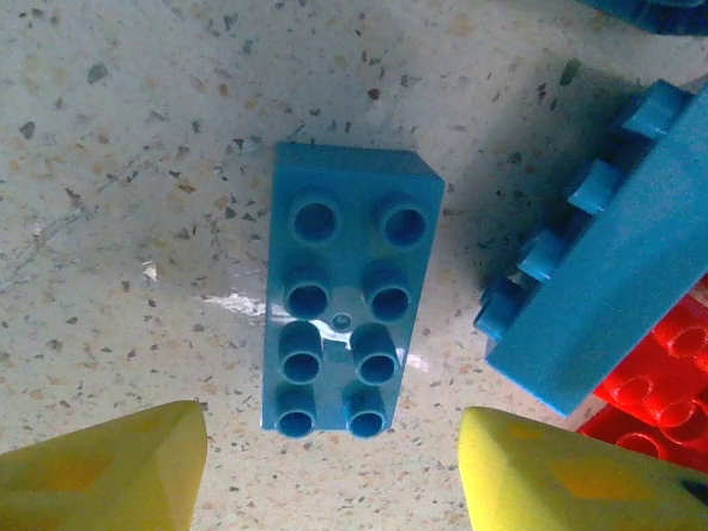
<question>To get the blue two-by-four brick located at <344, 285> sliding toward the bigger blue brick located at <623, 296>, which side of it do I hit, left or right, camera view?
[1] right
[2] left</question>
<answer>2</answer>
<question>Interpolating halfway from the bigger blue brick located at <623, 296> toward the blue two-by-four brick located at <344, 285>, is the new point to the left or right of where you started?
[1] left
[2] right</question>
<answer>1</answer>
